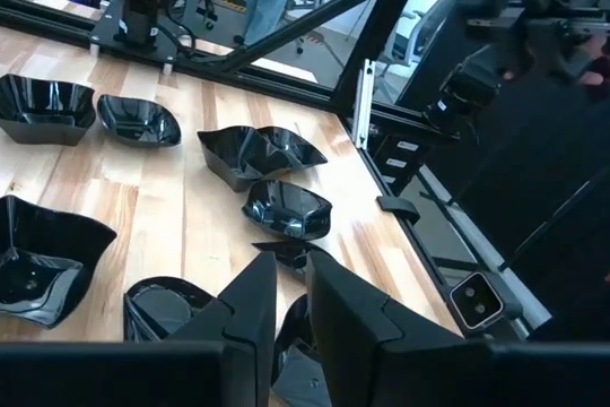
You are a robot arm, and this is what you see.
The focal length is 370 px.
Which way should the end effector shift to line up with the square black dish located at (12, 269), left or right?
Confirmed: left.
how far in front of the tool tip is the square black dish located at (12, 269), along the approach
12.9 cm forward.
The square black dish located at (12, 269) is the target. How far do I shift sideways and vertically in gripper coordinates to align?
It's 18.5 cm left and 7.4 cm down in the gripper's frame.
